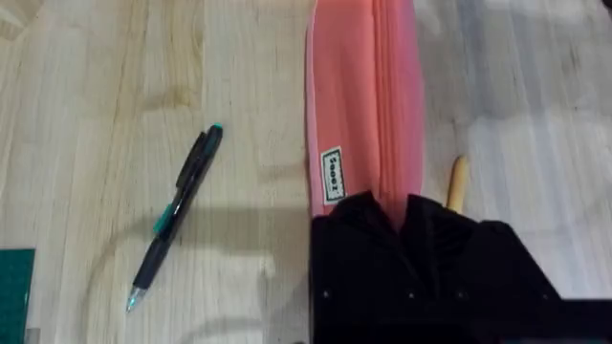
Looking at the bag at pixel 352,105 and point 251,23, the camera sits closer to the bag at pixel 352,105.
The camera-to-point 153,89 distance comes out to 11.0 in.
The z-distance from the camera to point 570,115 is 12.2 in.
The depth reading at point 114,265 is 9.8 in.
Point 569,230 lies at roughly 11.3 in from the camera.
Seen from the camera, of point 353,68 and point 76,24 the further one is point 76,24.
